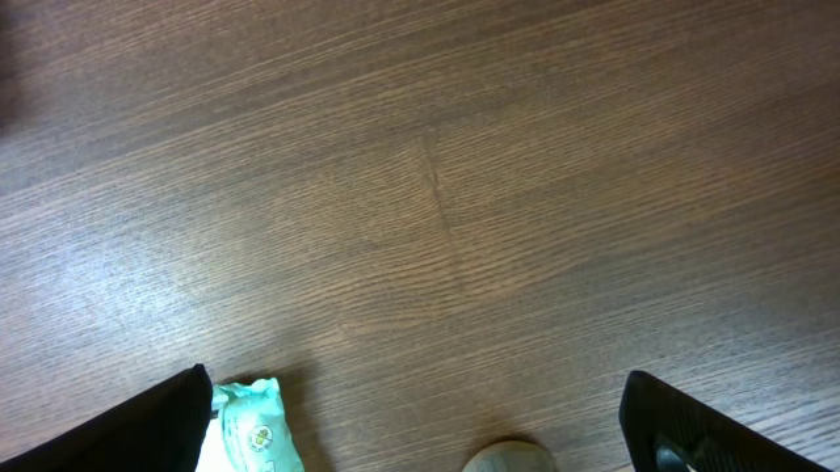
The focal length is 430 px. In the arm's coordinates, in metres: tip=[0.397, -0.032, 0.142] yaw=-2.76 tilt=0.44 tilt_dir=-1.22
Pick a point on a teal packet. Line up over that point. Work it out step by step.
Teal packet: pixel (260, 450)
Where the gripper would land: (413, 299)
Error right in the image ≈ -0.077 m
Error up in the image ≈ -0.073 m
Image right, in the arm's axes = (cos(yaw), sin(yaw)) = (cos(-2.76), sin(-2.76)) = (-0.928, -0.372)
Image up, in the arm's axes = (-sin(yaw), cos(yaw)) = (0.372, -0.928)
Move = error right * image right + error up * image up = -0.077 * (-0.928, -0.372) + (-0.073) * (0.372, -0.928) = (0.044, 0.096) m
Target = tip + move = (0.397, -0.032) + (0.044, 0.096) = (0.441, 0.064) m
Length of the move = sqrt(0.044^2 + 0.096^2) = 0.106 m
Lined up before the move (within 0.02 m)? 0.106 >= 0.02, so no
